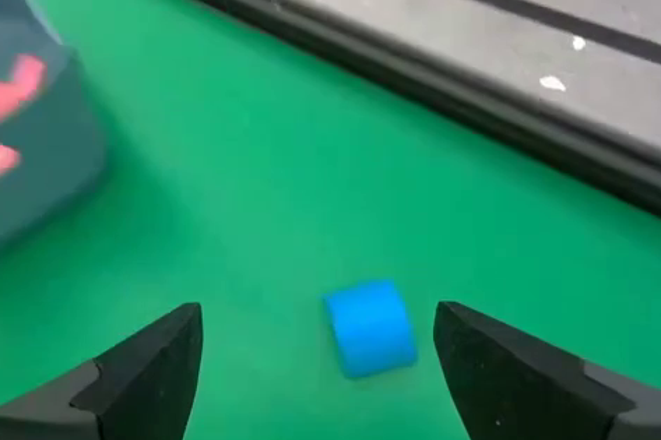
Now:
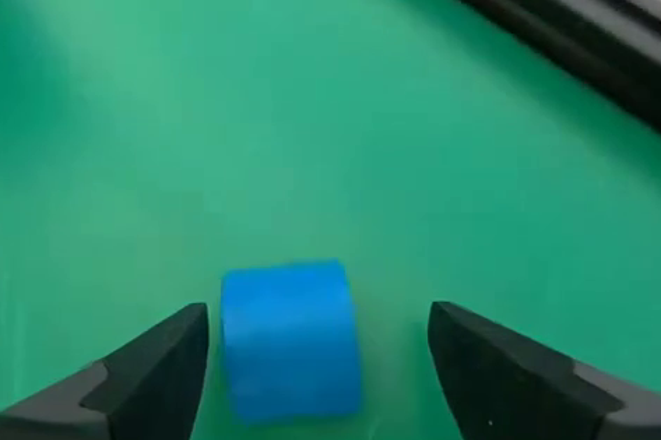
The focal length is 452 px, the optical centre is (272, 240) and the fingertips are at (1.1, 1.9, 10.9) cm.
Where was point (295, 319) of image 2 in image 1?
[371, 315]
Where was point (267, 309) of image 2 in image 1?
[355, 312]
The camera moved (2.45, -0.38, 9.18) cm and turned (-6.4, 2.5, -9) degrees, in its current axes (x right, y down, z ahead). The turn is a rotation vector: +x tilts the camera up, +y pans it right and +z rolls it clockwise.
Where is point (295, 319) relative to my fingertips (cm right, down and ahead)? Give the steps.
In image 1: (371, 315)
Lens distortion: small
Without the rotation = (371, 315) rotated by (6.4, -2.5, 9) degrees = (341, 276)
Shift in x = 341 - 295 = 46 px
Pixels from centre = 341 - 272 = 69 px
Depth = (focal length * move right - pixels from centre * move ahead) / shift = (452 * 2.45 - 69 * 9.18) / 46 = (1107.4 - 633.42) / 46 = 473.98 / 46 = 10.3 cm
Right of the camera = (x - centre x) * depth / focal length = (295 - 272) * 10.3 / 452 = 0.5 cm
Down from the camera = (y - centre y) * depth / focal length = (319 - 240) * 10.3 / 452 = 1.8 cm
From the fingertips = (right, down, depth) - fingertips = (0.5, 1.8, 10.3) - (1.1, 1.9, 10.9) = (-0.6, -0.1, -0.6) cm
If I closed now, would that point be between the fingertips? yes
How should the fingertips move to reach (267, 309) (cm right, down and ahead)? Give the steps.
In image 1: (355, 312)
Lens distortion: small
Without the rotation = (355, 312) rotated by (6.4, -2.5, 9) degrees = (326, 271)
Shift in x = 326 - 267 = 59 px
Pixels from centre = 326 - 272 = 54 px
Depth = (focal length * move right - pixels from centre * move ahead) / shift = (452 * 2.45 - 54 * 9.18) / 59 = (1107.4 - 495.72) / 59 = 611.68 / 59 = 10.4 cm
Right of the camera = (x - centre x) * depth / focal length = (267 - 272) * 10.4 / 452 = -0.1 cm
Down from the camera = (y - centre y) * depth / focal length = (309 - 240) * 10.4 / 452 = 1.6 cm
From the fingertips = (right, down, depth) - fingertips = (-0.1, 1.6, 10.4) - (1.1, 1.9, 10.9) = (-1.2, -0.3, -0.5) cm
If I closed now, would that point be between the fingertips? yes
